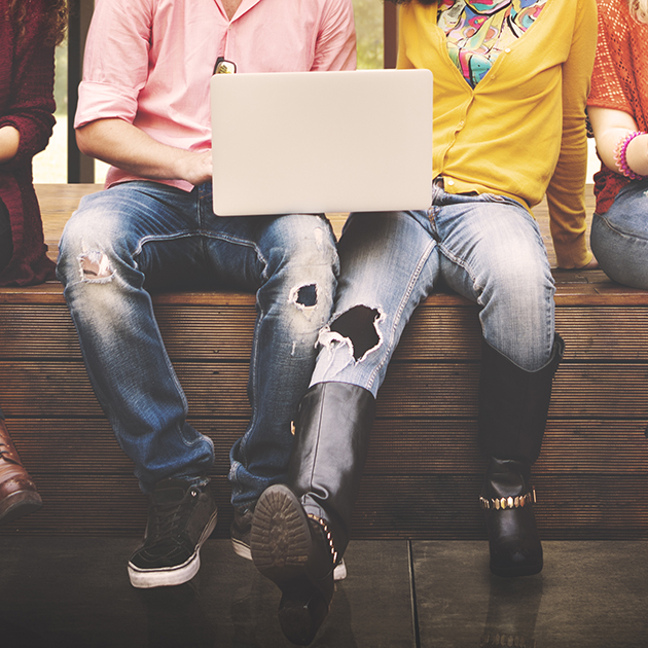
The direct distance between the black leather boot at (513, 456) and the silver laptop at (320, 142) works out to 2.0 ft.
Along the camera's viewing axis, the black leather boot at (513, 456) is 7.1 ft out.
Point (15, 325) appears at a camera distance of 7.8 ft.
A string stretched from the black canvas sneaker at (172, 535) to point (603, 82) would measure 3.6 ft.
